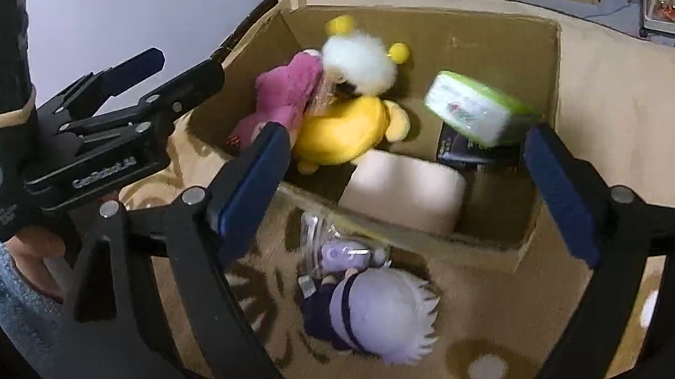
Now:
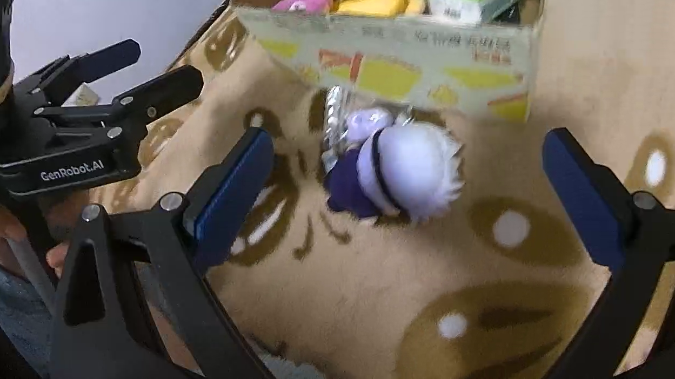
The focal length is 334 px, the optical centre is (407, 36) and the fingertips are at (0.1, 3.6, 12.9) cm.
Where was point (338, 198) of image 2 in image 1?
[311, 329]
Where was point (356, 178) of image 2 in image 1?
[328, 321]
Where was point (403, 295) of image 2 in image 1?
out of view
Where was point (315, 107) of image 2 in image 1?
[291, 225]
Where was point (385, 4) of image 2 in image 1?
[359, 130]
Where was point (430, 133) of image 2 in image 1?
[404, 288]
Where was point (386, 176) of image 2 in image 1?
[356, 330]
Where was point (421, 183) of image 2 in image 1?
[392, 339]
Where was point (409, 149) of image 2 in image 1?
[380, 309]
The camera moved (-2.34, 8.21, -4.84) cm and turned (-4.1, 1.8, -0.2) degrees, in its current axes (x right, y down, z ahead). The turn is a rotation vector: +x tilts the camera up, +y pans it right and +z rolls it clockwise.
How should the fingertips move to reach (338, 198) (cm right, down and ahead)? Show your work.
Same point in image 1: (311, 329)
Lens distortion: too large to triangulate
Estimated depth ~ 22.4 cm
Right of the camera ~ -5.2 cm
Down from the camera ~ 12.1 cm
From the fingertips = (right, down, depth) - fingertips = (-5.2, 12.1, 22.4) - (0.1, 3.6, 12.9) = (-5.3, 8.5, 9.5) cm
Would closing now pinch that exact spot? no
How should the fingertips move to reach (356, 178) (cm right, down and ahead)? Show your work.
Same point in image 1: (328, 321)
Lens distortion: too large to triangulate
Estimated depth ~ 22.2 cm
Right of the camera ~ -3.7 cm
Down from the camera ~ 10.3 cm
From the fingertips = (right, down, depth) - fingertips = (-3.7, 10.3, 22.2) - (0.1, 3.6, 12.9) = (-3.8, 6.7, 9.3) cm
Would closing now pinch that exact spot? no
